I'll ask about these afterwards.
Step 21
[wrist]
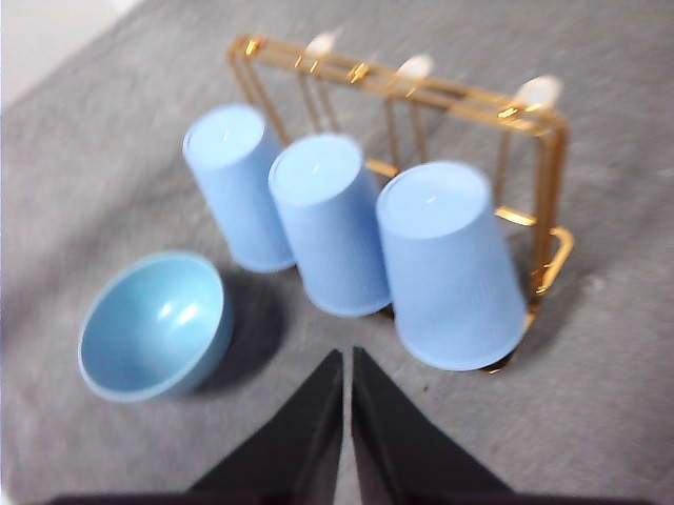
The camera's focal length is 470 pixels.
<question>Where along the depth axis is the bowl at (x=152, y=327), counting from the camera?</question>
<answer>40.4 centimeters</answer>
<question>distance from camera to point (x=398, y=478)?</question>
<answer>6.9 centimeters</answer>
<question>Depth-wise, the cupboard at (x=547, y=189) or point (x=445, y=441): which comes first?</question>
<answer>point (x=445, y=441)</answer>
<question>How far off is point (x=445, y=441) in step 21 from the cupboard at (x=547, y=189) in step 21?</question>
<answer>19.5 centimeters</answer>
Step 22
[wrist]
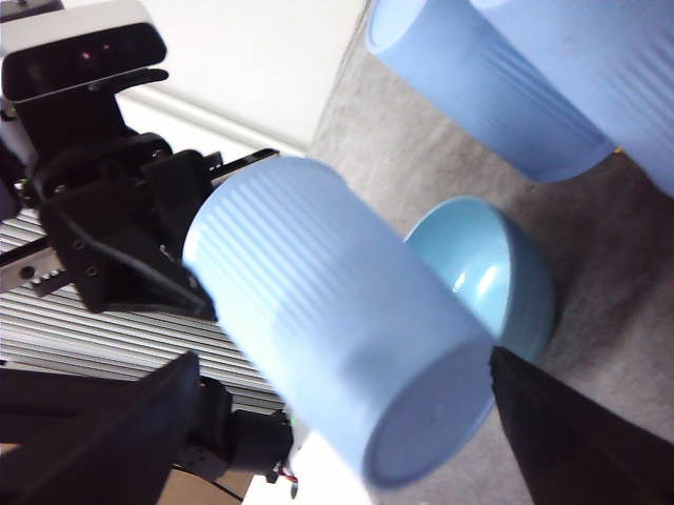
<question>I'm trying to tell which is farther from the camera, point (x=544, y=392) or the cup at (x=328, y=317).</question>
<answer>the cup at (x=328, y=317)</answer>
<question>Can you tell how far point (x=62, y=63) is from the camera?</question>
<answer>17.8 centimeters</answer>
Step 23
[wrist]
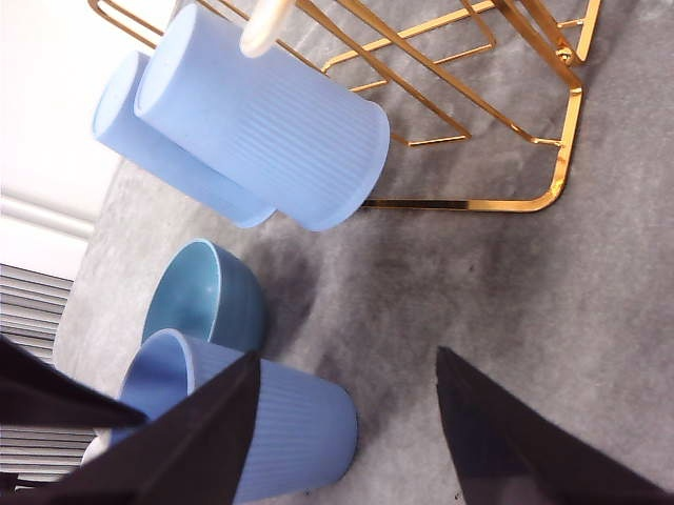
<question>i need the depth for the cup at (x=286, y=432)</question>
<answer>21.9 centimeters</answer>
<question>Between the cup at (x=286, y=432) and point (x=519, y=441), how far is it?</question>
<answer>16.0 centimeters</answer>
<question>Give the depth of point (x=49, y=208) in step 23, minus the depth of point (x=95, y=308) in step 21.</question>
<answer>74.2 centimeters</answer>
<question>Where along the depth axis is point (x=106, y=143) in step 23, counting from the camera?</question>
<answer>27.2 centimeters</answer>
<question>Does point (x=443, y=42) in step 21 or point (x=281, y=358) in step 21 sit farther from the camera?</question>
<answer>point (x=443, y=42) in step 21</answer>
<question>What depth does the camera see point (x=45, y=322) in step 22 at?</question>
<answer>125.3 centimeters</answer>
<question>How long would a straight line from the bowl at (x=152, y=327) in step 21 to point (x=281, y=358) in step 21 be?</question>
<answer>11.8 centimeters</answer>
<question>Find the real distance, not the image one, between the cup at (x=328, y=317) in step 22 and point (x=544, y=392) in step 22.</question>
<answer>6.8 centimeters</answer>
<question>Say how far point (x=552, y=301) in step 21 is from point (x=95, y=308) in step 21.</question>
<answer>34.7 centimeters</answer>
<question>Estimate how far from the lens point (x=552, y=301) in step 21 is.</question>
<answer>34.2 centimeters</answer>
